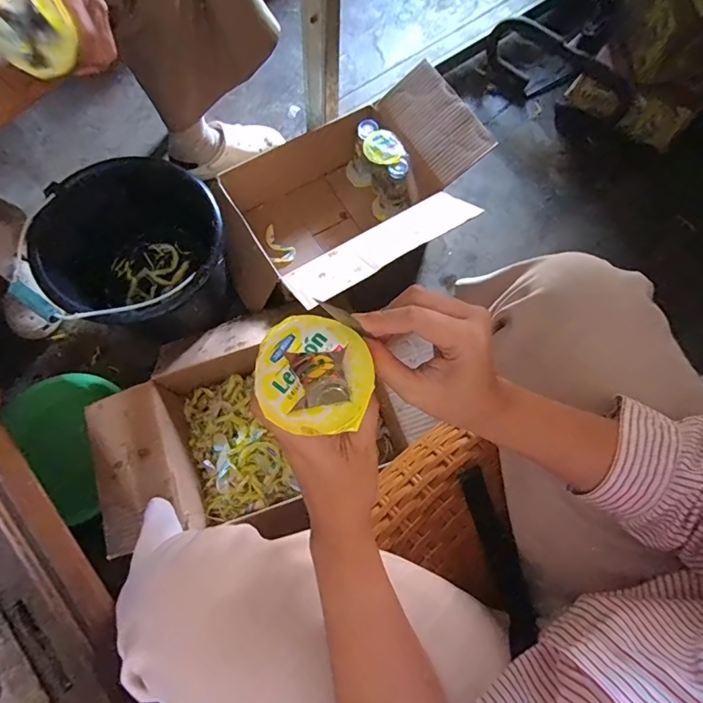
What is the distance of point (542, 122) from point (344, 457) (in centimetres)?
99.2

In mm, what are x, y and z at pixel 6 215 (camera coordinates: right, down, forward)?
(-534, -211, 665)

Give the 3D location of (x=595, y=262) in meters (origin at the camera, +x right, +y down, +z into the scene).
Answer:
(0.220, -0.080, 0.385)

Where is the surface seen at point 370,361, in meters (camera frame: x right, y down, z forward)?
(0.012, 0.006, 0.264)

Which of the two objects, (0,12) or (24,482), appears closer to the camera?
(0,12)

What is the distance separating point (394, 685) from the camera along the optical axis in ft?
0.90

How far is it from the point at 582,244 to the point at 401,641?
2.668ft

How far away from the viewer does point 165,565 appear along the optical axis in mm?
327

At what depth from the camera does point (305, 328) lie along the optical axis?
0.27m

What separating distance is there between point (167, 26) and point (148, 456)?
0.61 meters

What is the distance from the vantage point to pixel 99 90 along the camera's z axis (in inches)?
38.07

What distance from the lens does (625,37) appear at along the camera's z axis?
89.3cm

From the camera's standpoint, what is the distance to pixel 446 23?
3.398 feet

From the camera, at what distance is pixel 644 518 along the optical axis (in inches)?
11.94

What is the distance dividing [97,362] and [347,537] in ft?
2.27

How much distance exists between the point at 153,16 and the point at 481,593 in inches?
31.95

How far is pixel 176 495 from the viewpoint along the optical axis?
1.961 feet

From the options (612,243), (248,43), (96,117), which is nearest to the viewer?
(248,43)

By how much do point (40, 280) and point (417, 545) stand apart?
60.1 cm

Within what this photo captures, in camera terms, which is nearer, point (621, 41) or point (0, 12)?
point (0, 12)

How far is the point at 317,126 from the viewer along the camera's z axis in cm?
86.2

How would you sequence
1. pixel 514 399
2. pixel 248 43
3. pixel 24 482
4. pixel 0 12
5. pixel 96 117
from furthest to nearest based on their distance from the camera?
pixel 96 117 > pixel 248 43 > pixel 24 482 > pixel 0 12 > pixel 514 399

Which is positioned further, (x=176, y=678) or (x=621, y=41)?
(x=621, y=41)
